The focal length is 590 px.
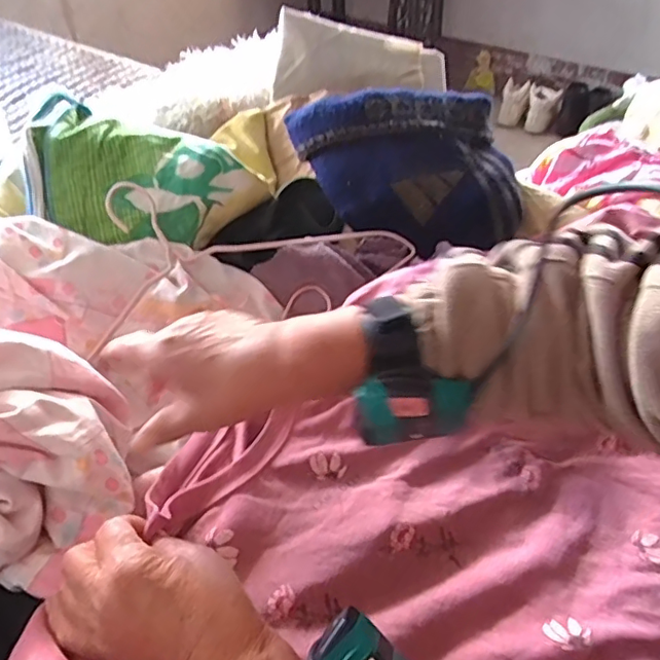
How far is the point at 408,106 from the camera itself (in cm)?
64.8

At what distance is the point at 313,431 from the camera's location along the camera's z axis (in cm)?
51.2

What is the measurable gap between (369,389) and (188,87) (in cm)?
56.9

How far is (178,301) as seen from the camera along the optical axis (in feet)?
1.832

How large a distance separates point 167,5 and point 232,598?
2106 mm

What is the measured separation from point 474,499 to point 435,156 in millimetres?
365

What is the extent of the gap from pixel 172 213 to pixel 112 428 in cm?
24.2

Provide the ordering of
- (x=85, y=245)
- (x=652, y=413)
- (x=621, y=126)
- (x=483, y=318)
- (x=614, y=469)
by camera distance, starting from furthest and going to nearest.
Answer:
1. (x=621, y=126)
2. (x=85, y=245)
3. (x=614, y=469)
4. (x=483, y=318)
5. (x=652, y=413)

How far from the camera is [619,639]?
39.9 cm

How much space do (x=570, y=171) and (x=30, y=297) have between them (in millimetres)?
604

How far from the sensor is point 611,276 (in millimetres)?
336

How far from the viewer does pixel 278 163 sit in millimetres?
712

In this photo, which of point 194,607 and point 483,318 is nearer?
point 194,607

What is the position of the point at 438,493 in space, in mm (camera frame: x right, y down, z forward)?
(88, 132, 473)

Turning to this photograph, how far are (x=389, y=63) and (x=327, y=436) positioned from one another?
1.500ft

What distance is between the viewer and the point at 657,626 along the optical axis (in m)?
0.407

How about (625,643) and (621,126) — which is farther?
(621,126)

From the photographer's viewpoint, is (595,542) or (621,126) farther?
(621,126)

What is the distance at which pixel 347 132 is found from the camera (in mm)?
632

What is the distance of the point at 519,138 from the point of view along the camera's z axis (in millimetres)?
2138

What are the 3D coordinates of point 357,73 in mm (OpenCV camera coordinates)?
(32, -305, 697)

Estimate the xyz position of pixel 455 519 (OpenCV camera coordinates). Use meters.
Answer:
(0.099, 0.148, 0.459)

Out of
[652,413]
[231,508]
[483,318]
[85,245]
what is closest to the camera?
[652,413]
